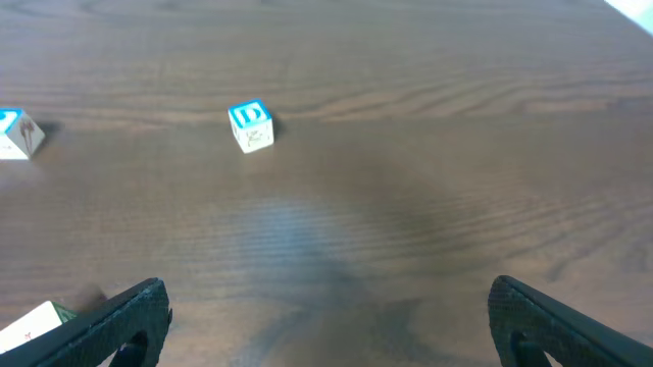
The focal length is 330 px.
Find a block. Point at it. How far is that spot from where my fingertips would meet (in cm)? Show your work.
Where the fingertips would meet: at (322, 303), depth ≈ 9.5 cm
Block: at (21, 134), depth ≈ 27.4 cm
Ahead = object depth - fingertip depth = 27.4 - 9.5 = 17.9 cm
Right of the fingertips ≈ -25.2 cm
Down from the fingertips ≈ -7.5 cm
Straight-line distance = sqrt(ahead^2 + right^2 + down^2) = sqrt(17.9^2 + (-25.2)^2 + (-7.5)^2) = 31.8 cm
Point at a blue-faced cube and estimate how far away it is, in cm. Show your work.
Pixel: (250, 117)
Edges: (244, 102), (260, 148)
Size in pixels = sqrt((260 - 244)^2 + (148 - 102)^2) = 49 px
Actual size ≈ 4.3 cm
Distance = focal length * actual size / size in pixels = 330 * 4.3 / 49 = 29.0 cm
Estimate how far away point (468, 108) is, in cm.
35.0
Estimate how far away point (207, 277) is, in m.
0.229
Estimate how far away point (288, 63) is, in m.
0.383
